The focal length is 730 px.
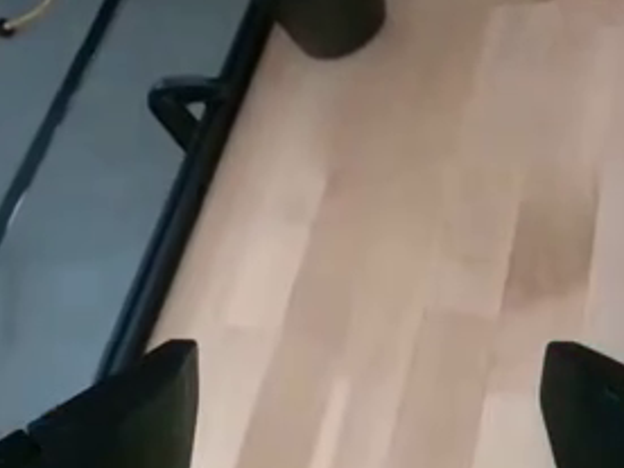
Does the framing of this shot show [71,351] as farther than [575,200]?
Yes

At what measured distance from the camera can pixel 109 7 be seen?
2383 mm

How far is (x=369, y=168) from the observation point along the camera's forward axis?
54.1 centimetres

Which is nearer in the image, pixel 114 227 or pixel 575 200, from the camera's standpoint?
pixel 575 200

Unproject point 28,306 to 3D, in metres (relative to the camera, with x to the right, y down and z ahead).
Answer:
(-0.723, 0.184, 1.828)

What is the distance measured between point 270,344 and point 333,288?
0.06 meters

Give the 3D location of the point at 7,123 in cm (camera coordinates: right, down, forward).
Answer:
(-95.7, -34.8, 226.3)

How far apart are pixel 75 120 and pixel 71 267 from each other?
527mm

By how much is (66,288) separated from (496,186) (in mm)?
1523

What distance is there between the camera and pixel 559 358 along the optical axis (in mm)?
103

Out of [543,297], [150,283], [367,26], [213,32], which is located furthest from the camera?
[213,32]

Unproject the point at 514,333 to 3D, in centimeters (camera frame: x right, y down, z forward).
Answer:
(12.0, 5.9, 43.9)

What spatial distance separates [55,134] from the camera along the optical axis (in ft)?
7.07

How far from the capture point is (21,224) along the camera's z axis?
2.00 metres

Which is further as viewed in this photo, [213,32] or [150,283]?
[213,32]

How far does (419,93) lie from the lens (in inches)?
22.08

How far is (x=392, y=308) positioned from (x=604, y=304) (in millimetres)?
127

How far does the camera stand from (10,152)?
2.18 meters

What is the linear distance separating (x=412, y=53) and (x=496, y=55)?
67 millimetres

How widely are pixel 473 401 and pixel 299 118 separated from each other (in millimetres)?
271

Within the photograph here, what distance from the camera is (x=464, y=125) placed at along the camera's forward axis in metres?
0.53

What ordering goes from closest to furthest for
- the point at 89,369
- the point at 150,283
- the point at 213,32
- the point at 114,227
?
the point at 150,283 → the point at 89,369 → the point at 114,227 → the point at 213,32

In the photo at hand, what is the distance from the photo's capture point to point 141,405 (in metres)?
0.08
